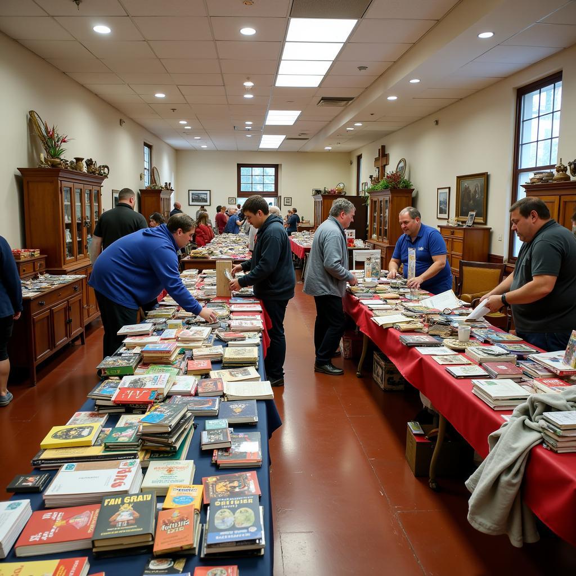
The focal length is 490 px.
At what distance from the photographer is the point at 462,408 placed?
8.03ft

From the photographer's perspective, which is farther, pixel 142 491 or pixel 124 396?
pixel 124 396

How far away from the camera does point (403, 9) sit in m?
5.37

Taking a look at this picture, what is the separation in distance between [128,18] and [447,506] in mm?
5725

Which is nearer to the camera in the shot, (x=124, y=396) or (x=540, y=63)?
(x=124, y=396)

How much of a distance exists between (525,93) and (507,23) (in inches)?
94.1

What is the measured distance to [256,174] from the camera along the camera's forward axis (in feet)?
65.5

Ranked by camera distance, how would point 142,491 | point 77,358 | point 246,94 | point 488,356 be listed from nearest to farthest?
point 142,491 → point 488,356 → point 77,358 → point 246,94

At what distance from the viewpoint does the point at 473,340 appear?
128 inches

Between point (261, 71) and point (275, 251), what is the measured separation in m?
4.63

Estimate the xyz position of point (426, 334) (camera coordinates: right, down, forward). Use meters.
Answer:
(1.00, 0.33, 3.51)

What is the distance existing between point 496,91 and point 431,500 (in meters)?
7.01

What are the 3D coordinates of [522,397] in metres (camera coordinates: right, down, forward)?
(1.07, 0.50, 2.22)

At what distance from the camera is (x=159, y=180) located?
15078 mm

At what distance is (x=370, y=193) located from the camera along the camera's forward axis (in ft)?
42.6

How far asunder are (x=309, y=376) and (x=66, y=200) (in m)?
4.01

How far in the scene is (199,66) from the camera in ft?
24.0

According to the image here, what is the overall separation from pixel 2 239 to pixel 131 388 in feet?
8.55

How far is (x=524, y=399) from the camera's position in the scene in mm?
2225

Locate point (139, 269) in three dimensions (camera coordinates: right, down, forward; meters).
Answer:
(-1.11, -0.14, 3.64)

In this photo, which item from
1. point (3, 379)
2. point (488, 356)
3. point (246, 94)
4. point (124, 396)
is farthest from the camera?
point (246, 94)

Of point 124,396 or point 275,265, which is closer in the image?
point 124,396

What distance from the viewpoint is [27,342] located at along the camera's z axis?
477cm
